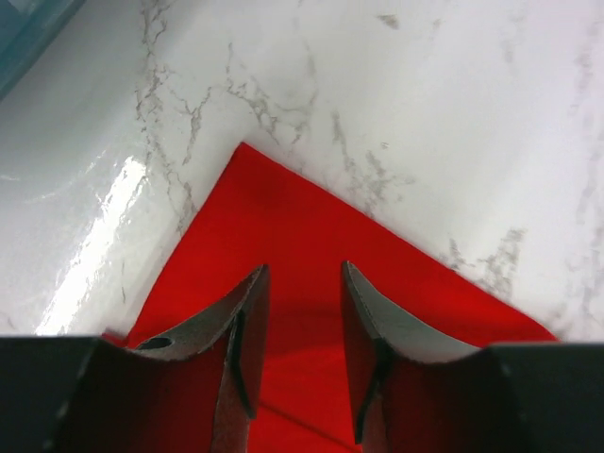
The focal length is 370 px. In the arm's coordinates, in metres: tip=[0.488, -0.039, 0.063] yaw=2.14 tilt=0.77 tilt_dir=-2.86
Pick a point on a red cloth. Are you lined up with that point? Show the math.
Red cloth: pixel (262, 214)
Going straight down, the gripper lands at: (280, 250)
Gap right in the picture: about -0.009 m
Gap up in the picture: about 0.020 m
Picture right, in the arm's axes = (cos(yaw), sin(yaw)) = (cos(2.14), sin(2.14)) = (-0.539, 0.842)
Picture up, in the arm's axes = (-sin(yaw), cos(yaw)) = (-0.842, -0.539)
Move = gap right * picture right + gap up * picture up = -0.009 * (-0.539, 0.842) + 0.020 * (-0.842, -0.539) = (-0.012, -0.018) m
Target = tip + move = (0.488, -0.039) + (-0.012, -0.018) = (0.476, -0.057) m
Distance to move = sqrt((-0.012)^2 + (-0.018)^2) = 0.022 m
Lined up (within 0.02 m)? 0.022 >= 0.02, so no
